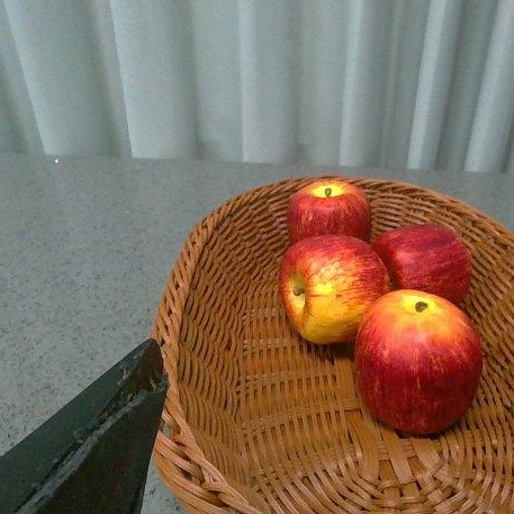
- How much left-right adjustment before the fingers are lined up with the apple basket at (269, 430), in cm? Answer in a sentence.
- In the left-right direction, the apple basket at (269, 430) is displaced from the claw by 2.7 cm to the left.
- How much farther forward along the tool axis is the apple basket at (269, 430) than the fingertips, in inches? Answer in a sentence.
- Counting only the direction the gripper points, the apple basket at (269, 430) is ahead of the jaw tips by 3.3 in.
